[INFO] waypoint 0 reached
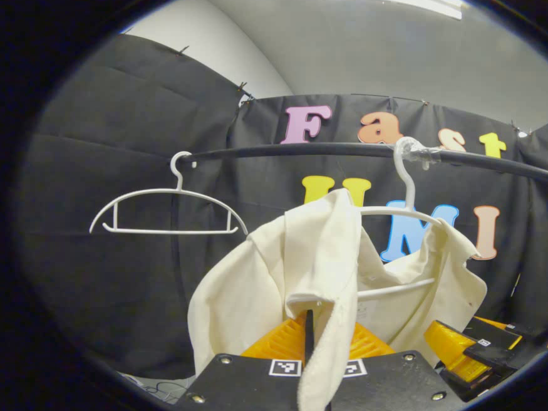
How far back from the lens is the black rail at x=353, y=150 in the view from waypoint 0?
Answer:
0.23 m.
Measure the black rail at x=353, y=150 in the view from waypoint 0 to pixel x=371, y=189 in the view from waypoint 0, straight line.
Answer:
0.72 m.
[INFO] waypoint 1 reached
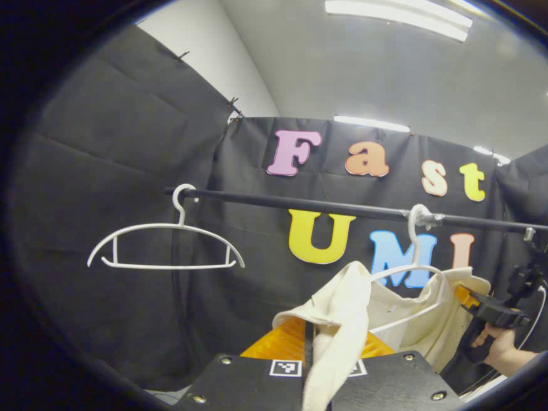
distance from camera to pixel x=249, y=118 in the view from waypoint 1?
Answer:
1.31 m.
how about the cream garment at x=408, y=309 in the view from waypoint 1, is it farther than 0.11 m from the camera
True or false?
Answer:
True.
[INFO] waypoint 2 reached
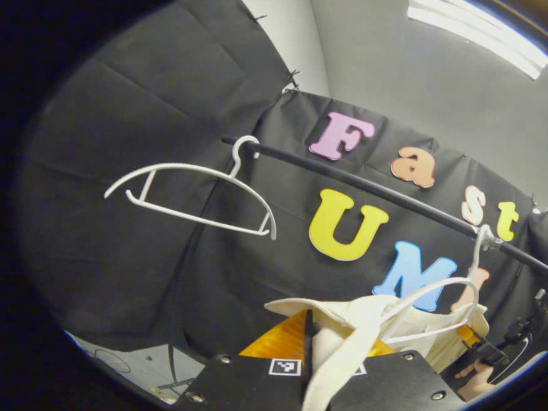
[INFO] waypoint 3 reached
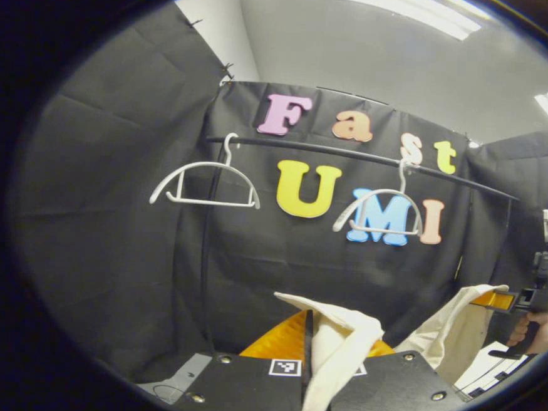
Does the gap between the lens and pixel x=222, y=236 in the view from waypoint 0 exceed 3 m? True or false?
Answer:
False.
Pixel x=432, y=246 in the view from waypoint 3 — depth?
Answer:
0.90 m.
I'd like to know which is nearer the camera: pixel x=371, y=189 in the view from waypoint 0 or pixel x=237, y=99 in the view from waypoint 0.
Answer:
Pixel x=371, y=189 in the view from waypoint 0.
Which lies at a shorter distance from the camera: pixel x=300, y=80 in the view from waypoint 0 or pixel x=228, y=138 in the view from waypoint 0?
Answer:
Pixel x=228, y=138 in the view from waypoint 0.
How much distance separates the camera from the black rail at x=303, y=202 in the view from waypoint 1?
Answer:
0.31 m.
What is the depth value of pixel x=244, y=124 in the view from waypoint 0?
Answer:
1.27 m.
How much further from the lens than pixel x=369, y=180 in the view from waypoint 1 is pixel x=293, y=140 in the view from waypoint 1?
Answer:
0.22 m.
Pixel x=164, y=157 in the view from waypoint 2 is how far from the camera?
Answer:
0.75 m.
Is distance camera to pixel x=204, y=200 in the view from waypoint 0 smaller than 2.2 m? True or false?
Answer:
True.
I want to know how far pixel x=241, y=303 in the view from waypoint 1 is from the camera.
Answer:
0.96 m.
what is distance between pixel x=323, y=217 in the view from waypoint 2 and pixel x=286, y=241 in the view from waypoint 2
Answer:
0.22 m.
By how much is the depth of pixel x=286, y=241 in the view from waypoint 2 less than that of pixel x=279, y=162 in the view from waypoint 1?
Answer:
0.22 m.
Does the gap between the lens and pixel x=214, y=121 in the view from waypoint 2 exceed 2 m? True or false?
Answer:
False.
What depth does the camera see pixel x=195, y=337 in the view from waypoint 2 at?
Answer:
0.94 m.
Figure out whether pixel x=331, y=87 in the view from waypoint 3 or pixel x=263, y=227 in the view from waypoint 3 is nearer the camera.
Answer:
Pixel x=263, y=227 in the view from waypoint 3.
